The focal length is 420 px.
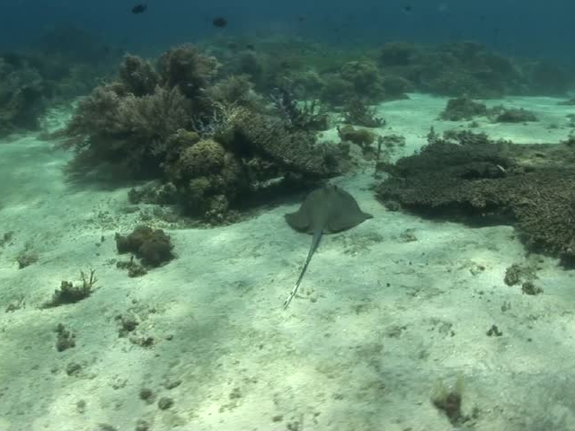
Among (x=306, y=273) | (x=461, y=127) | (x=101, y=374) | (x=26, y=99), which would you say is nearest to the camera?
(x=101, y=374)

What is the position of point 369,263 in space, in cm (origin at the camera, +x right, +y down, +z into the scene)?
(120, 70, 613)

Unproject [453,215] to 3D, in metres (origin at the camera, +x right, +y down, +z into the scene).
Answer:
(2.92, 0.01, 7.38)

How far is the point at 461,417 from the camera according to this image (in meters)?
3.61

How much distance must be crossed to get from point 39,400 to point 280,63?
20755mm

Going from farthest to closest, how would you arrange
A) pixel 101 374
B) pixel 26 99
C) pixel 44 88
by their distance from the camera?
pixel 44 88 → pixel 26 99 → pixel 101 374

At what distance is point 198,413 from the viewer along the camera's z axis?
4.05 metres

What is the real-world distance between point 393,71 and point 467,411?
983 inches

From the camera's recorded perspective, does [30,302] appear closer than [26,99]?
Yes

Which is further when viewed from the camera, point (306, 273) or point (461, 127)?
point (461, 127)

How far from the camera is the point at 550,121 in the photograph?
15.7 metres

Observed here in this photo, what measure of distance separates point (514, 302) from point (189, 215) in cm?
604

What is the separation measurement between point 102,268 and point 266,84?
14.9m

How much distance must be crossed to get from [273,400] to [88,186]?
8.79 m

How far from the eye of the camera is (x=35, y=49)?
119 feet

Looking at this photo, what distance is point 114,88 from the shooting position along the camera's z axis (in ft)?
37.3

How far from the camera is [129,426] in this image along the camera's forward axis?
4070 mm

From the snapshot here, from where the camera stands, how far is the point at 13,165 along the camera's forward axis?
12893mm

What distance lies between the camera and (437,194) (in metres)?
7.58

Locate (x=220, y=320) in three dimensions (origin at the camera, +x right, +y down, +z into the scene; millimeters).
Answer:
(-833, 1305, 5279)

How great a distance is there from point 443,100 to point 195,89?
14.8 meters

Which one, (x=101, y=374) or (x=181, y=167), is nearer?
(x=101, y=374)

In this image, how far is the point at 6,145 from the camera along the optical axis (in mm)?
15114
